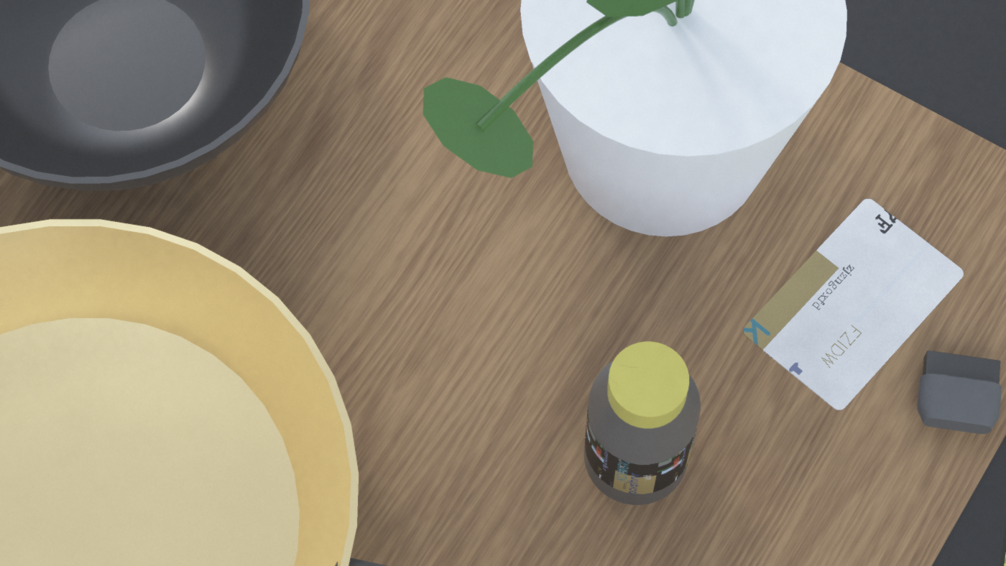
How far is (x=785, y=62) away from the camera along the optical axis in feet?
2.556

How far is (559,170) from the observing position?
0.889 m

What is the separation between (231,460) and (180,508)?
2.8 centimetres

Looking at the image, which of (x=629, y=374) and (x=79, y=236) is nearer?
(x=629, y=374)

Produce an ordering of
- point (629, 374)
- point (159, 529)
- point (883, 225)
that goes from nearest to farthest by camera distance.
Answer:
point (629, 374), point (159, 529), point (883, 225)

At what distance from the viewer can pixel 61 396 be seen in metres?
0.844

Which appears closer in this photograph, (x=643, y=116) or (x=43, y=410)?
(x=643, y=116)

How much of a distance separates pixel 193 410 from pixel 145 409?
20mm

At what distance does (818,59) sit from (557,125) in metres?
0.108

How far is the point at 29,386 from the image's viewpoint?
33.31 inches

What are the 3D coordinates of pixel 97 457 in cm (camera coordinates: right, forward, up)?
(-16.7, 83.4, -7.2)

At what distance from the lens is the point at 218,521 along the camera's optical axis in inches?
32.38

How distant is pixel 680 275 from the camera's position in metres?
0.869

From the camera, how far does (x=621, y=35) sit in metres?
0.784

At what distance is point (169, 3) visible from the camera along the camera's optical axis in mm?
919

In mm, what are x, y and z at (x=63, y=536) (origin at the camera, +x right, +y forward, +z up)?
(-178, 820, -103)

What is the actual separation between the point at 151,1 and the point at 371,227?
0.496 ft
